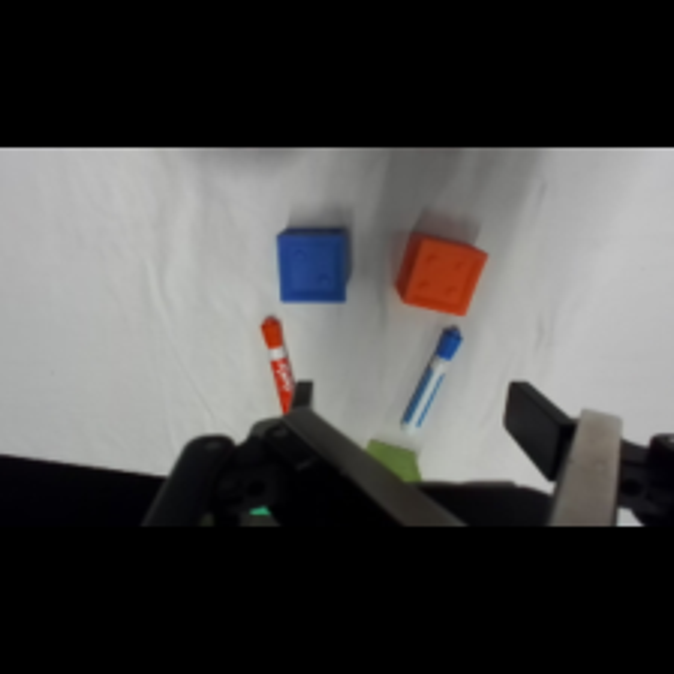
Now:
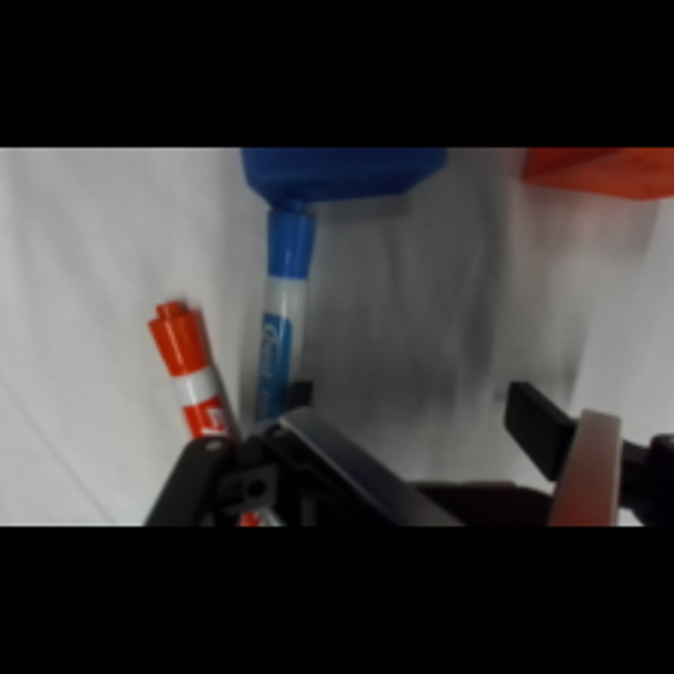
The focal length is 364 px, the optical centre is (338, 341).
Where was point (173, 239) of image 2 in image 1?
[274, 297]
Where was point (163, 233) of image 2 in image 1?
[271, 295]
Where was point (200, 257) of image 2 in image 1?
[283, 304]
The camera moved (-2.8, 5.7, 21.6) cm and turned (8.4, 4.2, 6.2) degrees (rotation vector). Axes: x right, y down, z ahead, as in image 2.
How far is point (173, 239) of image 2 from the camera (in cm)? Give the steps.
Match in image 1: (274, 297)
Lens distortion: small
With the camera's turn undone = (274, 297) rotated by (-8.4, -4.2, -6.2) degrees = (245, 359)
Disparity in y = 359 - 239 = 120 px
Pixels from centre = 359 - 341 = 18 px
Depth = (focal length × move down - pixels from centre × move ahead) / disparity = (364 × 5.7 - 18 × 21.6) / 120 = (2074.8 - 388.8) / 120 = 1686 / 120 = 14.1 cm
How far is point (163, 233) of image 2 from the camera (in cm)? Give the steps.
Match in image 1: (271, 295)
Lens distortion: small
With the camera's turn undone = (271, 295) rotated by (-8.4, -4.2, -6.2) degrees = (242, 357)
Disparity in y = 357 - 233 = 124 px
Pixels from centre = 357 - 341 = 16 px
Depth = (focal length × move down - pixels from centre × move ahead) / disparity = (364 × 5.7 - 16 × 21.6) / 124 = (2074.8 - 345.6) / 124 = 1729.2 / 124 = 13.9 cm
